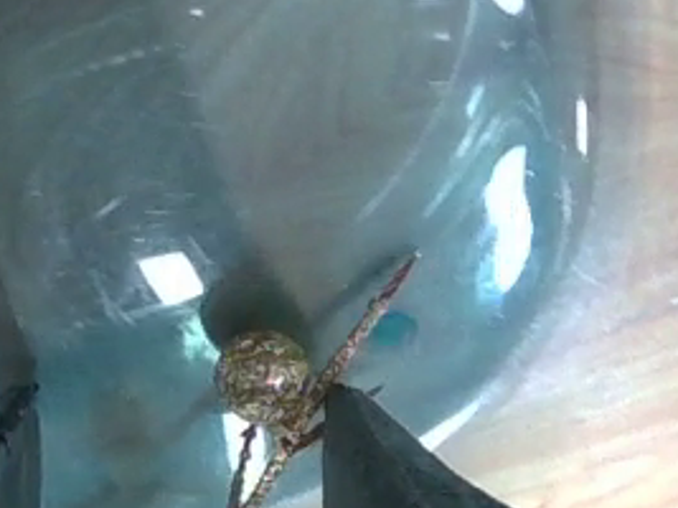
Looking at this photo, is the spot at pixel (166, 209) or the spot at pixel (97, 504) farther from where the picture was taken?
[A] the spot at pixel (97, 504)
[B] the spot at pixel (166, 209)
[A] the spot at pixel (97, 504)
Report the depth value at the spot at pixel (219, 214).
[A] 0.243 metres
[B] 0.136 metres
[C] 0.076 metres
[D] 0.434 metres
[B] 0.136 metres
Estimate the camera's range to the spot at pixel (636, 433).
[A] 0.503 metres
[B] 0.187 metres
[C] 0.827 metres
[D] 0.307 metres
[B] 0.187 metres
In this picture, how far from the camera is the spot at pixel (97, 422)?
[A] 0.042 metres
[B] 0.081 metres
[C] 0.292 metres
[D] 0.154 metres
[D] 0.154 metres
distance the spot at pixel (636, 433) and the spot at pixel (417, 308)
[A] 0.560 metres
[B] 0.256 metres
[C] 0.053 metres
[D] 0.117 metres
[C] 0.053 metres
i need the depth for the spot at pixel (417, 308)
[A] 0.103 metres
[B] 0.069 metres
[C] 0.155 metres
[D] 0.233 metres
[C] 0.155 metres
